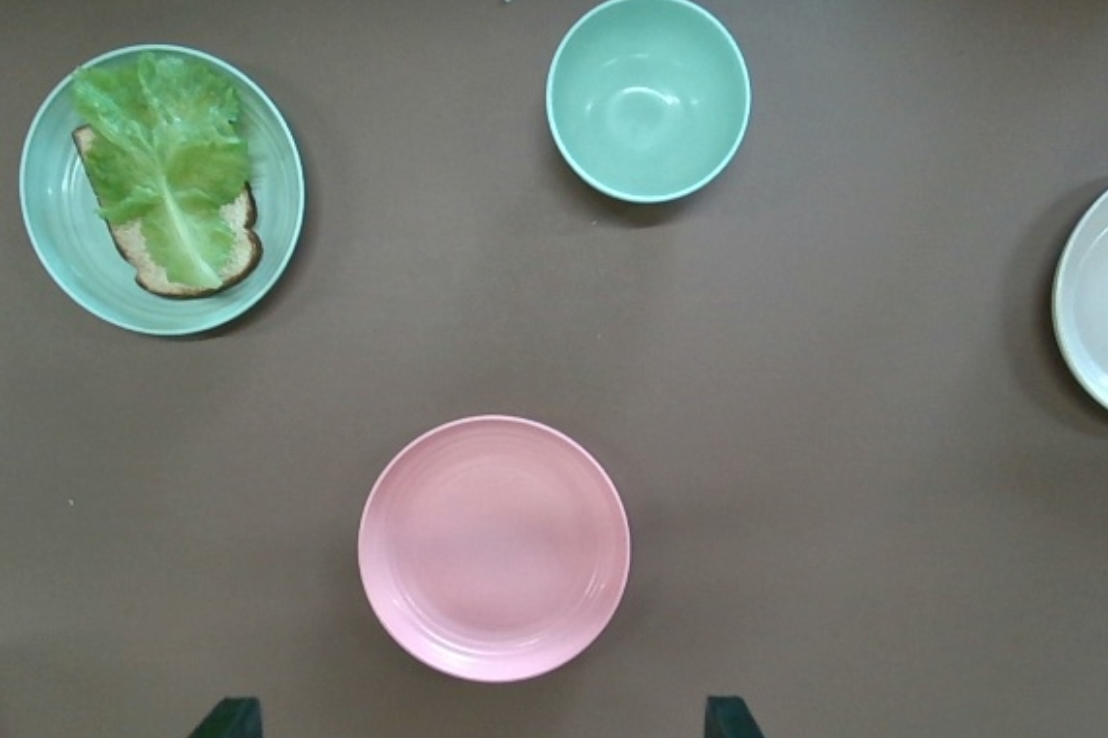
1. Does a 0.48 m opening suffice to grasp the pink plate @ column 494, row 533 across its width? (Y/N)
Y.
